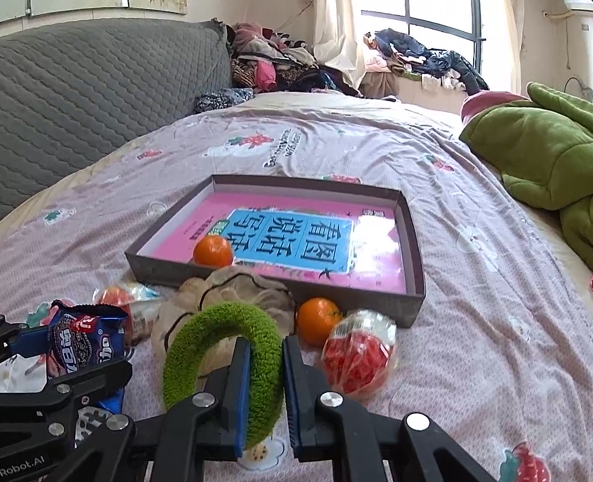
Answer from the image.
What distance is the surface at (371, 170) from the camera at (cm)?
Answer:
Close to 53.3 cm.
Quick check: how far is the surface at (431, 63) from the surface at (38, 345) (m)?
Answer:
It's about 3.206 m.
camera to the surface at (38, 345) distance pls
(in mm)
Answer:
Approximately 113 mm.
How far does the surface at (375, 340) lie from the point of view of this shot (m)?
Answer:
Its depth is about 0.164 m.
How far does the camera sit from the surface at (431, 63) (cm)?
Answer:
About 218.9 cm.
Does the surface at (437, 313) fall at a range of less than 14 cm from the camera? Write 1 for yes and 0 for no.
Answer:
0
